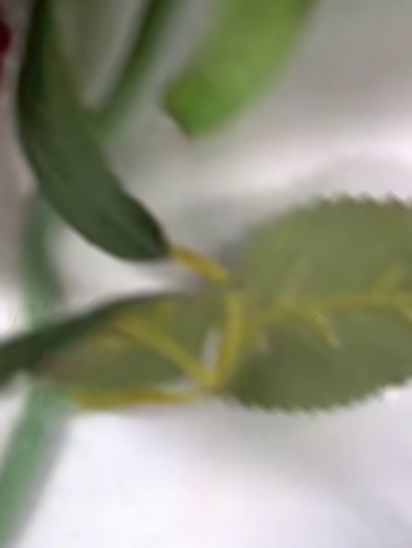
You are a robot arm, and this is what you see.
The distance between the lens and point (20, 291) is 9.8 centimetres.
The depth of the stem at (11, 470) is 10.2 centimetres.
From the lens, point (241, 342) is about 9.3 centimetres away.
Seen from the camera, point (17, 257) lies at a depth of 9.7 centimetres.
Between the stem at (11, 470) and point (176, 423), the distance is 3.1 centimetres.
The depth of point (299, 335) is 9.2 centimetres.
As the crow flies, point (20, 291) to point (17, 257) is 0.6 centimetres.
